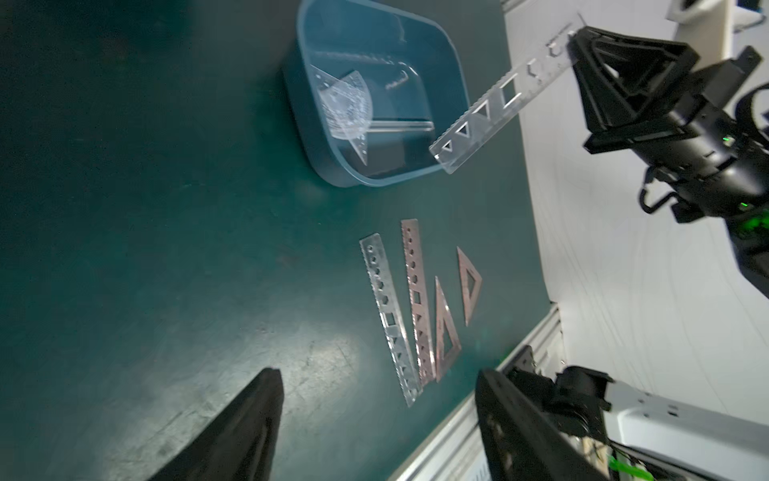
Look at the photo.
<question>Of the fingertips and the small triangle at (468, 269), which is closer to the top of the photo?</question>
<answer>The small triangle at (468, 269) is nearer the top of the photo than the fingertips.</answer>
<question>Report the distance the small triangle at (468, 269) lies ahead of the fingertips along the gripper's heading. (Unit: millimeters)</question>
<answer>Looking down the gripper's axis, the fingertips are behind the small triangle at (468, 269) by 312 mm.</answer>
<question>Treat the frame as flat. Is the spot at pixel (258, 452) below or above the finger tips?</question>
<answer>The spot at pixel (258, 452) appears below the finger tips in the frame.</answer>
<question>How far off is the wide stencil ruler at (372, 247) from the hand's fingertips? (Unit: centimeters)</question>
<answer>Measured at the fingertips, my distance to the wide stencil ruler at (372, 247) is 23.0 cm.</answer>
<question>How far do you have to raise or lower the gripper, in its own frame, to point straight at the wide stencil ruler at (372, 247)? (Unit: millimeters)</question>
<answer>For the arm to point straight at the wide stencil ruler at (372, 247), its up/down shift in the gripper's own frame is 71 mm down.</answer>
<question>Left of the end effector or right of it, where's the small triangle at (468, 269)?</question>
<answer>Measured against the claw, the small triangle at (468, 269) lies right.</answer>
